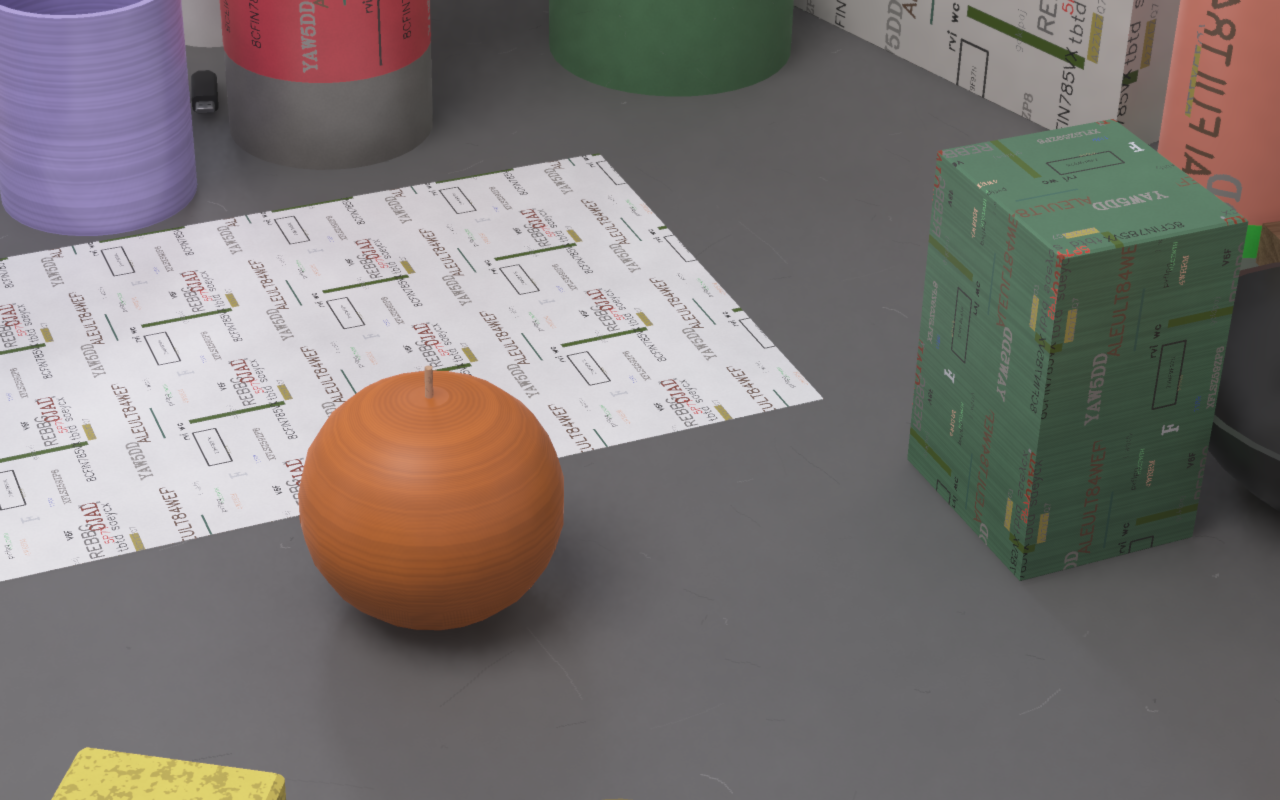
1. Determine whether the plug at (204, 91) is positioned farther from the camera than the box at (1071, 343).
Yes.
2. Find the distance between the spot at pixel (279, 480) and the camera. Give it in inches.
32.2 in.
3. Let me check the distance from the box at (1071, 343) to the plug at (204, 91). Give it in inches.
18.5 in.
4. So how far is the spot at pixel (1125, 102) from the spot at pixel (32, 542)? Give it in inches.
19.7 in.
5. Is the spot at pixel (32, 542) more distant from the camera than 40 in?
No.
6. Work out which of the spot at pixel (1150, 133) and the spot at pixel (951, 581) is closer to the camera.
The spot at pixel (951, 581).
7. Which would the camera see as farther away: the spot at pixel (1125, 102) or the spot at pixel (487, 355)?
The spot at pixel (1125, 102).
8. What is the depth value of the spot at pixel (895, 48)? Give it in inches.
44.1 in.
